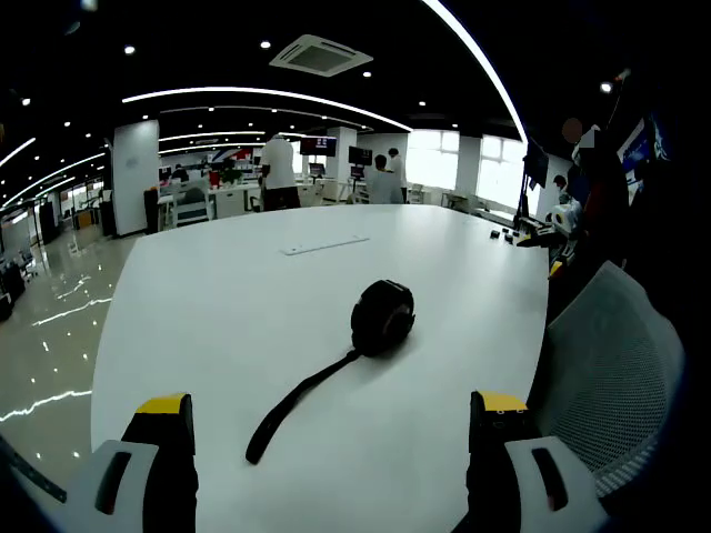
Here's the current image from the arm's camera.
Operator: What is the direct line distance between the surface at (301, 277) and the surface at (216, 440) in metres?
Robot: 0.358
Operator: Camera distance of the surface at (269, 311) in metres?
Robot: 0.361
Operator: From where the camera is, is the surface at (444, 220) the more distant one compared to the surface at (359, 130)?
Robot: No.
Operator: Quick one: depth of the surface at (301, 277) in metres?
Robot: 0.480
Operator: So how far away from us is the surface at (463, 415) in this picture in metres?
Robot: 0.205
